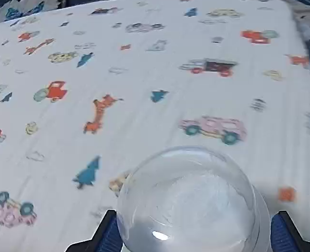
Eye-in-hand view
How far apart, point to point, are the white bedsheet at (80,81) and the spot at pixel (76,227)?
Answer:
176 mm
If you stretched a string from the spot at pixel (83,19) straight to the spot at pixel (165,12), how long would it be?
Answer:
140 mm
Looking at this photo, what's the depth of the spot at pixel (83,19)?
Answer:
455 mm
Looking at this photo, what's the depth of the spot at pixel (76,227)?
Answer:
191 mm
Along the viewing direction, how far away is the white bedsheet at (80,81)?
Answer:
319 mm
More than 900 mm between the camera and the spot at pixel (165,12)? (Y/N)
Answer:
N
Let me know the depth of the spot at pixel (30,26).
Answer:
496 mm
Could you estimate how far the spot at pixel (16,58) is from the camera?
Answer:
408 mm
